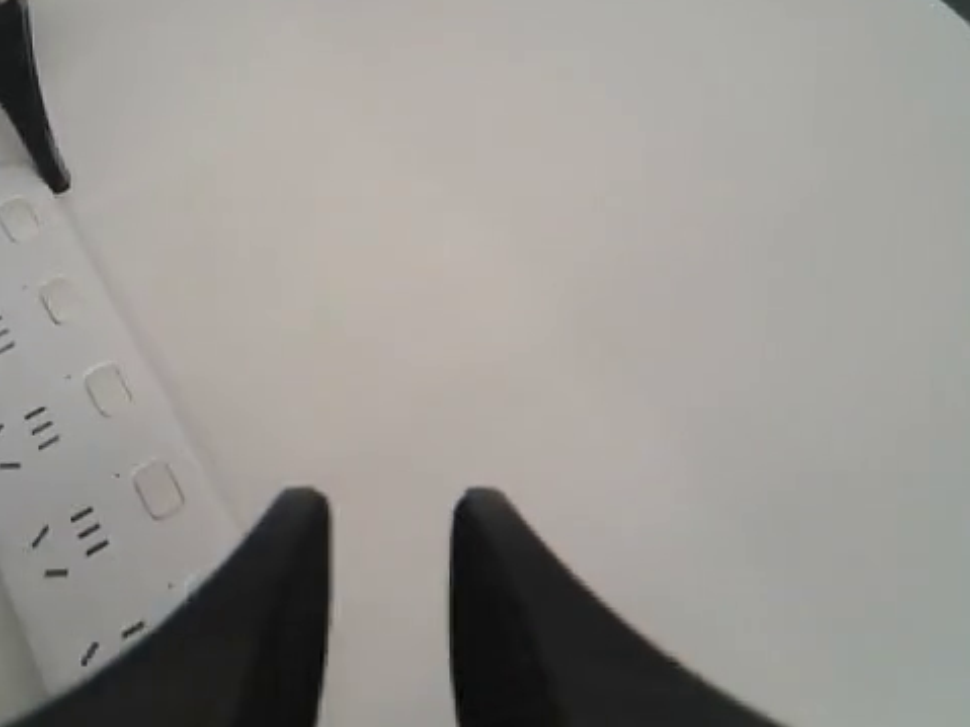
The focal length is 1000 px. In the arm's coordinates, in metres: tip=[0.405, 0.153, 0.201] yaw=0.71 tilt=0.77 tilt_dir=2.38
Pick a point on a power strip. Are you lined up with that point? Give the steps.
Power strip: at (102, 515)
Where the gripper would land if lowered vertically: (430, 710)
Error right in the picture ≈ -0.105 m
Error up in the picture ≈ 0.057 m
Picture right, in the arm's axes = (cos(yaw), sin(yaw)) = (cos(0.71), sin(0.71)) = (0.758, 0.652)
Picture up, in the arm's axes = (-sin(yaw), cos(yaw)) = (-0.652, 0.758)
Move = error right × picture right + error up × picture up = -0.105 × (0.758, 0.652) + 0.057 × (-0.652, 0.758) = (-0.117, -0.025) m
Goal = tip + move = (0.405, 0.153) + (-0.117, -0.025) = (0.288, 0.128) m
Distance to move = √((-0.117)² + (-0.025)²) = 0.120 m
Lined up (within 0.02 m)? 0.120 ≥ 0.02, so no
